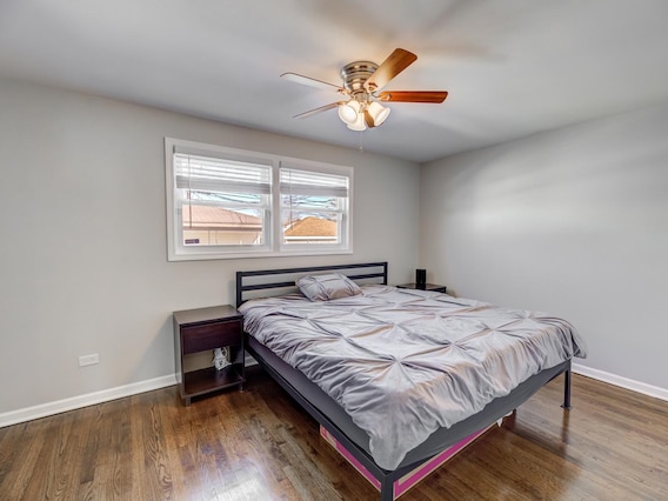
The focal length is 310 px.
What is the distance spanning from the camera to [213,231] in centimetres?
327

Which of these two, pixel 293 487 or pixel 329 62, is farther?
pixel 329 62

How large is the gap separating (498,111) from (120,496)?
395 centimetres

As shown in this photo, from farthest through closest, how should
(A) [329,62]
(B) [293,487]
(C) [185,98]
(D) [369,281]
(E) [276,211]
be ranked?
(D) [369,281], (E) [276,211], (C) [185,98], (A) [329,62], (B) [293,487]

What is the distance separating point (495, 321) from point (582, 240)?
1.68 m

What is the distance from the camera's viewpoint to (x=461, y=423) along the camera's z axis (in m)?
1.59

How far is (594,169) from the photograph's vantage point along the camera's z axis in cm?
304

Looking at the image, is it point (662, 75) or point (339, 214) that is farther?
point (339, 214)

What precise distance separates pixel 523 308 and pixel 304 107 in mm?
3359

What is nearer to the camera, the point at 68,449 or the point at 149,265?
the point at 68,449

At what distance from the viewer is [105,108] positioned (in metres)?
2.69

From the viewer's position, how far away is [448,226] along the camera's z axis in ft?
14.7

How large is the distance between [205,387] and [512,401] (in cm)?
241

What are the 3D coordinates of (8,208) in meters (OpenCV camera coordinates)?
(-2.44, -0.31, 2.40)

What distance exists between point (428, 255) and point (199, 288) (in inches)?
130

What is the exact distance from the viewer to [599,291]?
3034mm

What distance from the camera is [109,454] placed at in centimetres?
205

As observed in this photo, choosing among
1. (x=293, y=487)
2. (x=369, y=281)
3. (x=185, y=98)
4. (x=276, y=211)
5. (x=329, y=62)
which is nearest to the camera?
(x=293, y=487)

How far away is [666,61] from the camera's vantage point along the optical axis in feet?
6.66

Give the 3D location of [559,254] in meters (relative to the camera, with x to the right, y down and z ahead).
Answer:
(2.48, 0.04, 3.31)

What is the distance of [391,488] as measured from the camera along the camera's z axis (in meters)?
1.36

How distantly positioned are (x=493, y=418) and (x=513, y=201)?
281 cm

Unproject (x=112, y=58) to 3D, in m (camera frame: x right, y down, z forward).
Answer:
(-1.47, -1.28, 2.10)
